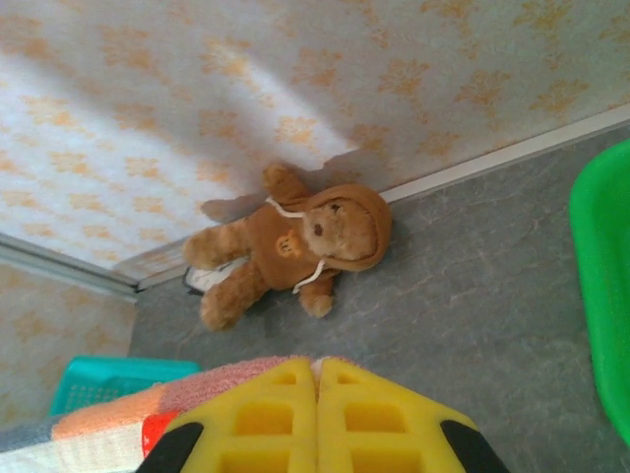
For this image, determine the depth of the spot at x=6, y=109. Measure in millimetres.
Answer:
434 millimetres.
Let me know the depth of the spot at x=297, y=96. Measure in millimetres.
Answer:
433 millimetres.
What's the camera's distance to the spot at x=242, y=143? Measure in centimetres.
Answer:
49.5 centimetres.
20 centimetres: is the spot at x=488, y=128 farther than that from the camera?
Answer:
Yes.
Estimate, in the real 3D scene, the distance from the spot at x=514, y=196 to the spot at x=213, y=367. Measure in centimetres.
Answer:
50.4 centimetres.
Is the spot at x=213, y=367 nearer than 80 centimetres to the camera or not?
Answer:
Yes.
